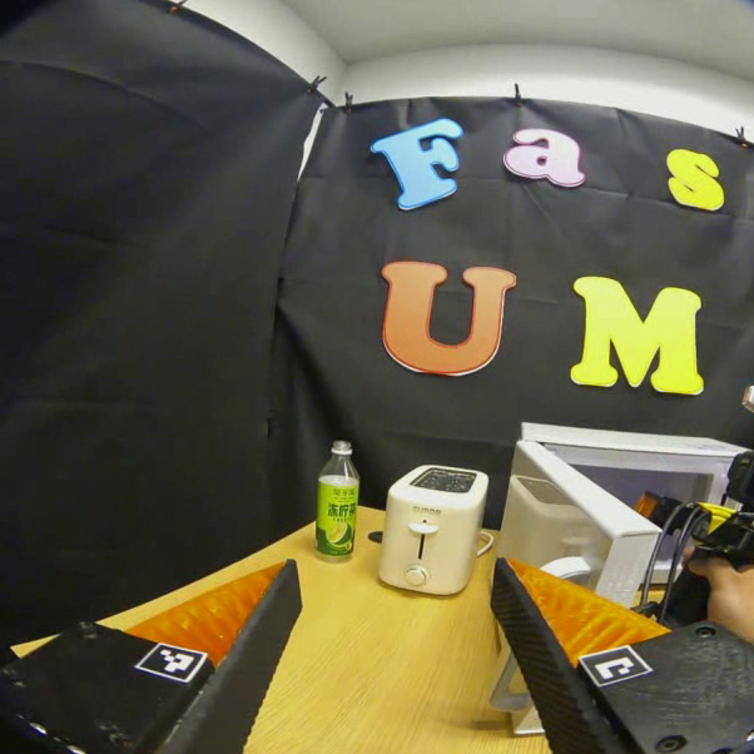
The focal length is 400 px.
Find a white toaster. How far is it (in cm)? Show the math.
Position in the image: (436, 496)
Opposite edges: (384, 522), (479, 535)
Size in pixels = sqrt((479 - 384)^2 + (535 - 522)^2) = 96 px
Physical size: about 11.9 cm
Distance = focal length * physical size / size in pixels = 400 * 11.9 / 96 = 49.6 cm
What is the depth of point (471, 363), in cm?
91.5
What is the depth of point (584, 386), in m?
0.87
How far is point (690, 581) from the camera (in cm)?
26.5
